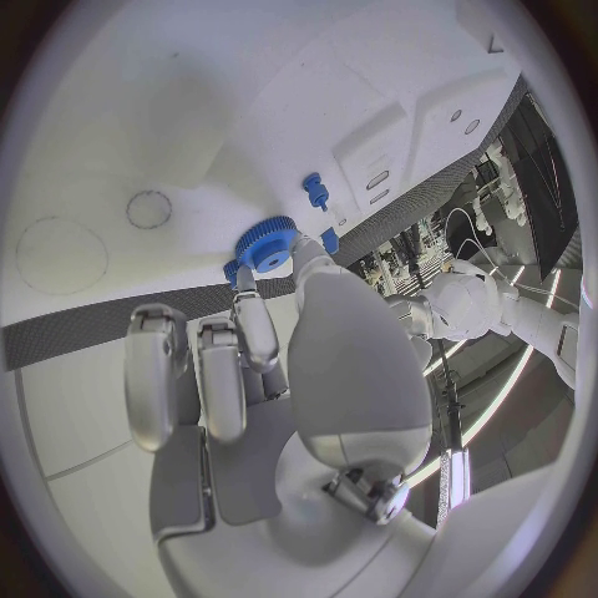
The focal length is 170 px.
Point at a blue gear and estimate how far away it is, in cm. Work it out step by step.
Pixel: (264, 248)
Edge pixels: (240, 263), (296, 226)
Size in pixels = √((296 - 240)² + (263 - 226)²) = 67 px
True size ≈ 5.6 cm
Distance from the camera = focal length × true size / size in pixels = 170 × 5.6 / 67 = 14.2 cm
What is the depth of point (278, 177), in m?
0.09
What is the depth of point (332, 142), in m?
0.08
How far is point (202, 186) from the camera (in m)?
0.07
